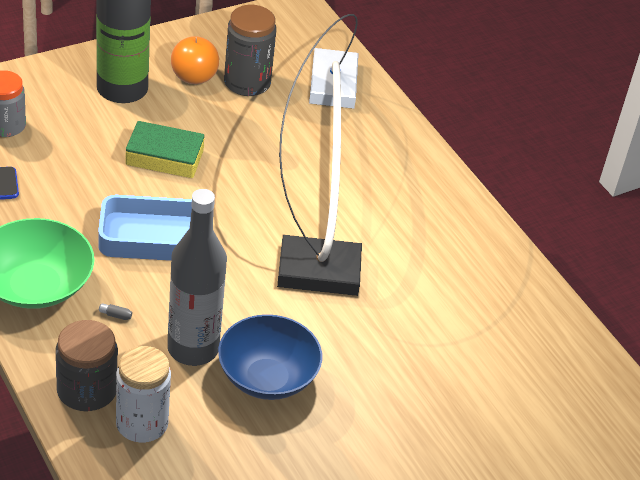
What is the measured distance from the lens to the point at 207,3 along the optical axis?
3297 millimetres

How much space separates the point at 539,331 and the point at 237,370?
0.471m

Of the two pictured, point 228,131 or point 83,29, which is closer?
point 228,131

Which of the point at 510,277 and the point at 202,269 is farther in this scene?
the point at 510,277

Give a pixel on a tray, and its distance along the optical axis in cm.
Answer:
[142,226], 238.1 cm

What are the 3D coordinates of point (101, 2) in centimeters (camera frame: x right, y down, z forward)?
(-35.2, -38.3, 245.8)

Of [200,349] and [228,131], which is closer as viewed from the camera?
[200,349]

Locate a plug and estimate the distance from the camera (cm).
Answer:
[115,311], 223.4 cm

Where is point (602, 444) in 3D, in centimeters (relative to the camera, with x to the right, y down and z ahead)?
(40.2, 29.1, 217.2)

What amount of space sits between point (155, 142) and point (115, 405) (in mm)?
517

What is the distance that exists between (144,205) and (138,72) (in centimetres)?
28.3

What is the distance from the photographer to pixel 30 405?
6.945 feet

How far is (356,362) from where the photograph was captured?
2233mm

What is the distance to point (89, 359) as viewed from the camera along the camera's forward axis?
6.715 feet

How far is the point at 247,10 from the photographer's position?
2.571 m

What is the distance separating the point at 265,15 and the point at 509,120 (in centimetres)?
122.6

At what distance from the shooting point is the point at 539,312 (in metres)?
2.342

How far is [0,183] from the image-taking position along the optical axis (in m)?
2.409

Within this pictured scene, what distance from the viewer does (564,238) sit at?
133.46 inches
